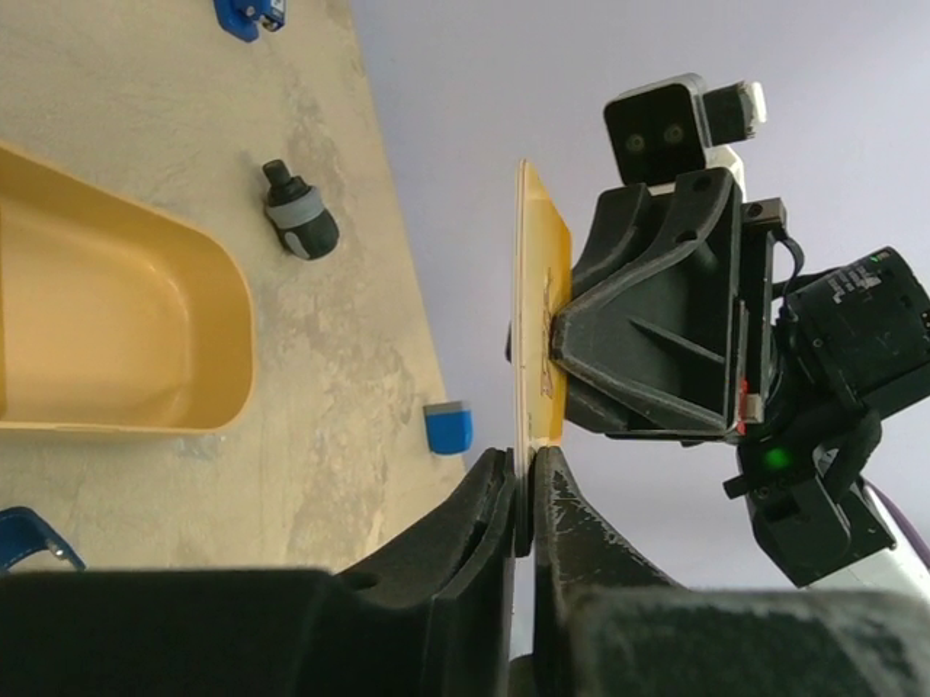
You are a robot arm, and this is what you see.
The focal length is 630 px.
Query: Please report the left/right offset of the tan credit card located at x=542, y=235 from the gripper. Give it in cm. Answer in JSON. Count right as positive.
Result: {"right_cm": 0.4}
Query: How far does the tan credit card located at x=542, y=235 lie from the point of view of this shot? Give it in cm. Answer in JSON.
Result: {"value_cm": 15.6}
